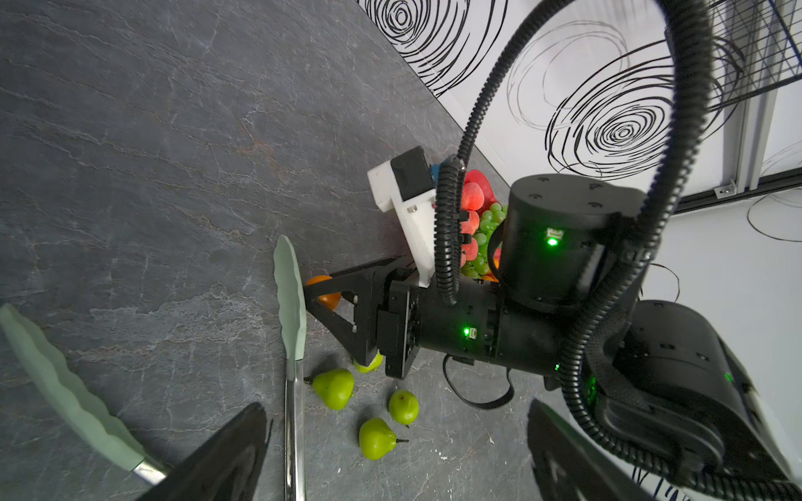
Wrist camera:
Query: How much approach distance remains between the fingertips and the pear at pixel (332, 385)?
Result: 101 mm
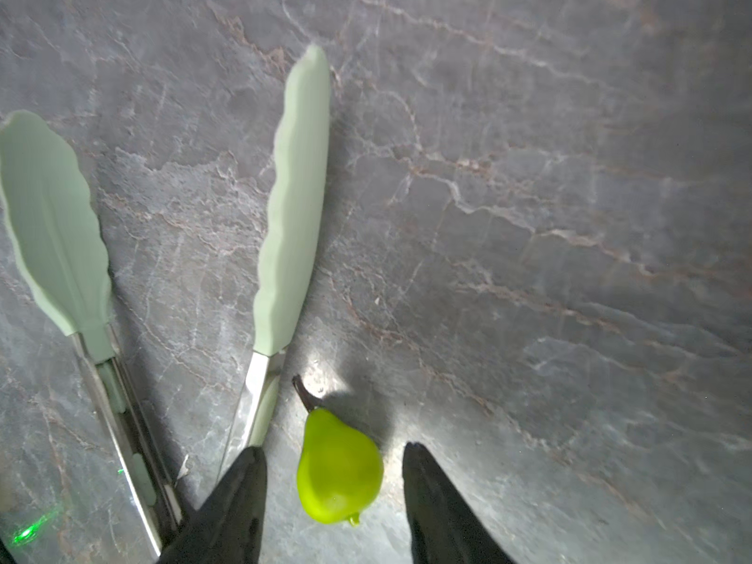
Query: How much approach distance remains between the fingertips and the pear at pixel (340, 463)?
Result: 5 mm
